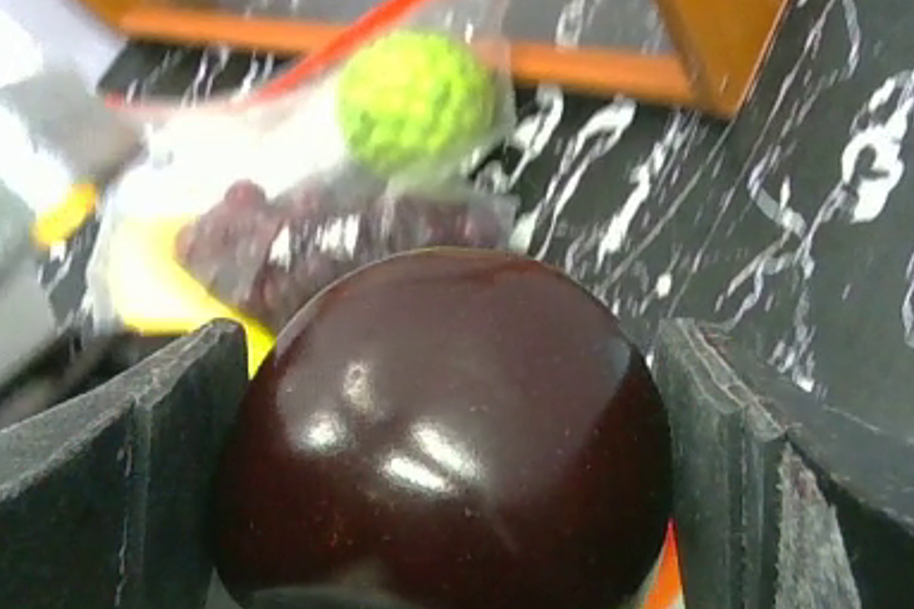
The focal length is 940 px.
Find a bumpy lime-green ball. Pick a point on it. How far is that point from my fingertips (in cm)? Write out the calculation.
Where the fingertips would meet: pixel (456, 337), depth ≈ 14.9 cm
Bumpy lime-green ball: pixel (414, 91), depth ≈ 43.3 cm
Forward = object depth − fingertip depth = 43.3 − 14.9 = 28.4 cm
Right of the fingertips ≈ -3.5 cm
Down from the fingertips ≈ -8.1 cm
Distance = √(forward² + right² + down²) = √(28.4² + (-3.5)² + (-8.1)²) = 29.7 cm
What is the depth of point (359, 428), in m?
0.110
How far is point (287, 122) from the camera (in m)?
0.477
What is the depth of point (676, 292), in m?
0.397
